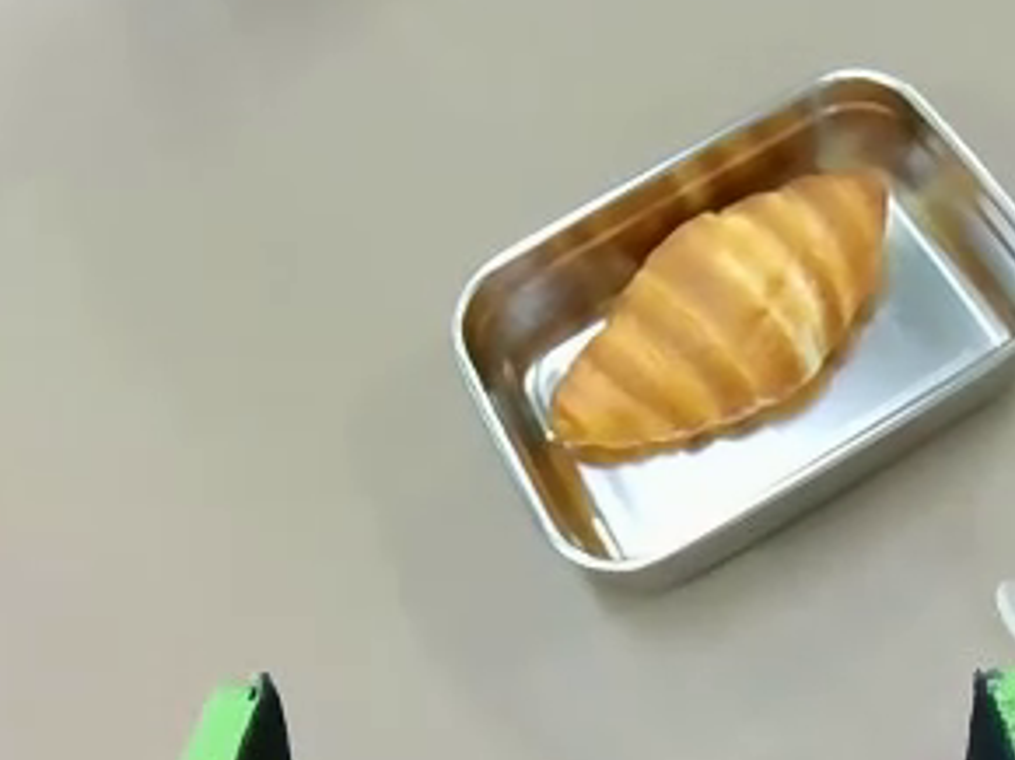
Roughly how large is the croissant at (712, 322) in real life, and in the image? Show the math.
Actual span ≈ 12.8 cm
Edge pixels: (554, 392), (885, 247)
Span in pixels = √((885 − 554)² + (392 − 247)²) = 361 px
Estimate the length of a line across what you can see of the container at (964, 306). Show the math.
Actual span ≈ 12.5 cm
Edge pixels: (665, 164), (846, 480)
Span in pixels = √((846 − 665)² + (480 − 164)²) = 364 px
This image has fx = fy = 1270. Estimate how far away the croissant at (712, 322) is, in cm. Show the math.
Distance from the camera = focal length × actual span / span in pixels = 1270 × 12.8 / 361 = 45.0 cm
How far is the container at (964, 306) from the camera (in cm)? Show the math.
Distance from the camera = focal length × actual span / span in pixels = 1270 × 12.5 / 364 = 43.6 cm
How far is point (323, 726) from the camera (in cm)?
43.9
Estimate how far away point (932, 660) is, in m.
0.389
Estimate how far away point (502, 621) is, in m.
0.439
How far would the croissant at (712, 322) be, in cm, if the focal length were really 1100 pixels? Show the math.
Distance from the camera = focal length × actual span / span in pixels = 1100 × 12.8 / 361 = 39.0 cm
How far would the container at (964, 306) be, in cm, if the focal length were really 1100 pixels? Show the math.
Distance from the camera = focal length × actual span / span in pixels = 1100 × 12.5 / 364 = 37.8 cm
